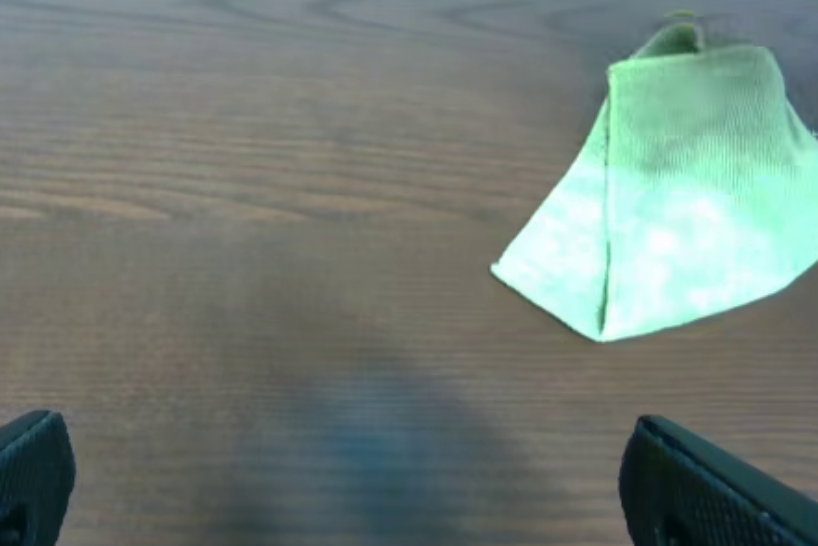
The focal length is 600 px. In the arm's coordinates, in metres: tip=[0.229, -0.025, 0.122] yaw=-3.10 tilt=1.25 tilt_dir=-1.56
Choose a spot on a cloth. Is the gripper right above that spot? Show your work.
Cloth: pixel (690, 216)
Where the gripper would land: below the picture
Error right in the picture ≈ 0.218 m
Error up in the picture ≈ 0.216 m
Picture right, in the arm's axes = (cos(yaw), sin(yaw)) = (cos(-3.10), sin(-3.10)) = (-0.999, -0.042)
Picture up, in the arm's axes = (-sin(yaw), cos(yaw)) = (0.042, -0.999)
Move = error right * picture right + error up * picture up = 0.218 * (-0.999, -0.042) + 0.216 * (0.042, -0.999) = (-0.209, -0.225) m
Target = tip + move = (0.229, -0.025) + (-0.209, -0.225) = (0.020, -0.250) m
Distance to move = sqrt((-0.209)^2 + (-0.225)^2) = 0.307 m
Lined up (within 0.02 m)? 0.307 >= 0.02, so no
